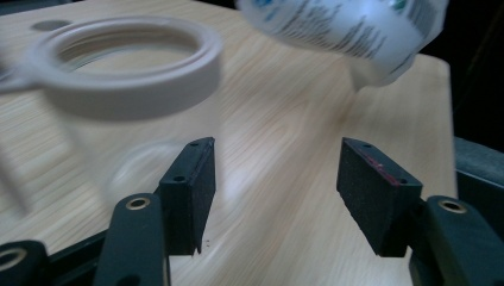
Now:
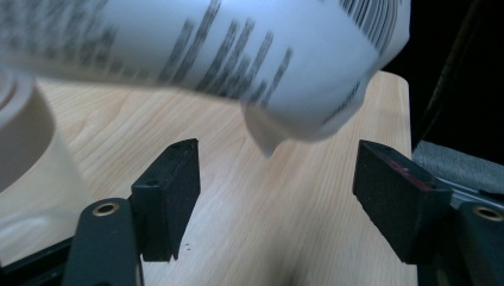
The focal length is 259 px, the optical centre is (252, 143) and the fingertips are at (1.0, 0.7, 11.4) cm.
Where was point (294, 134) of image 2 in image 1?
[374, 78]
